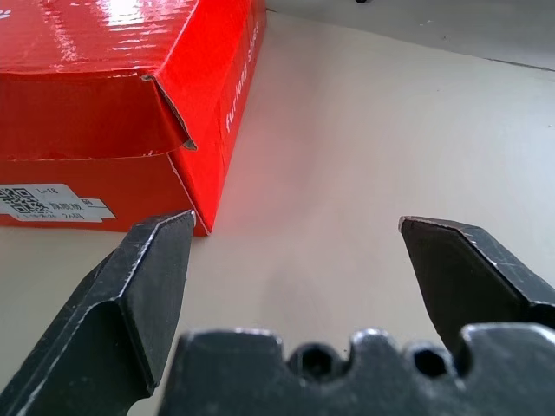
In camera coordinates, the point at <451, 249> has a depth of 0.077m.
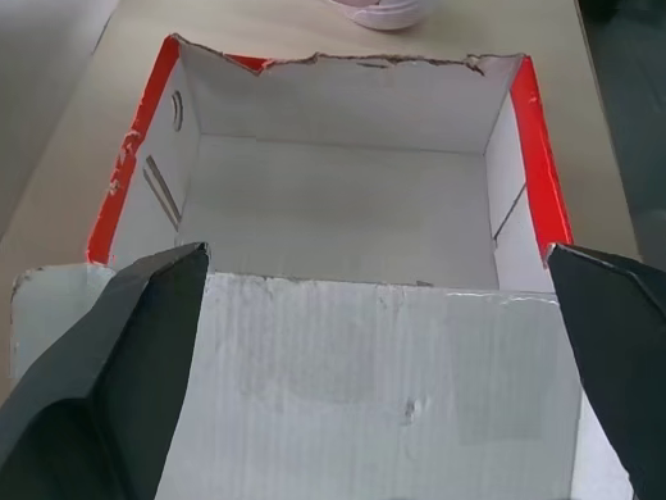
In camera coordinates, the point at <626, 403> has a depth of 0.077m.
